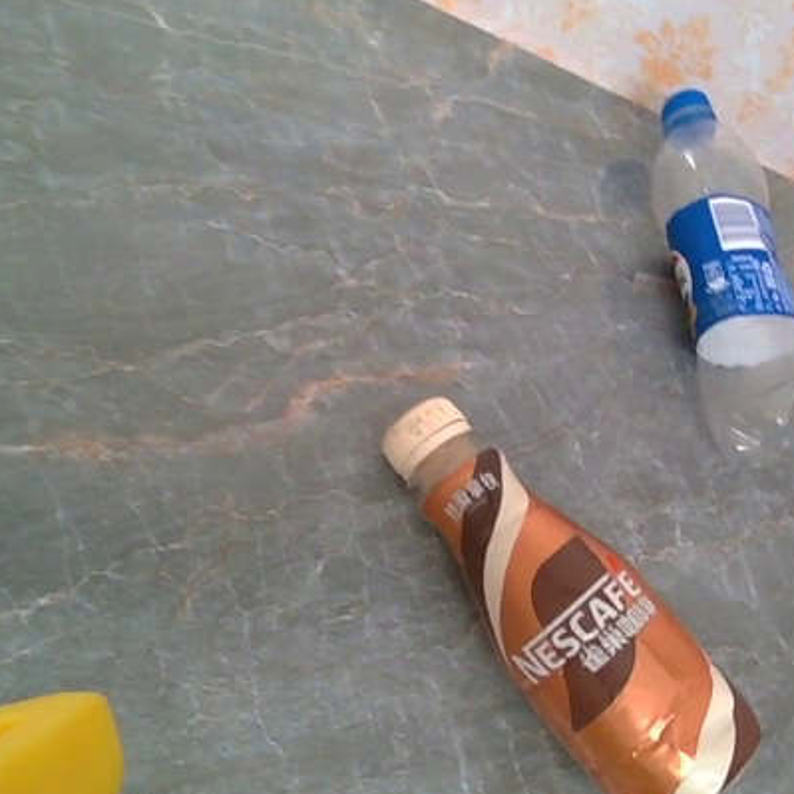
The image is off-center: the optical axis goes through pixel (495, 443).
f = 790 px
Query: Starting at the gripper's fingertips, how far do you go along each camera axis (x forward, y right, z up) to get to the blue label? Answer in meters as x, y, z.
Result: [0.300, 0.116, 0.121]
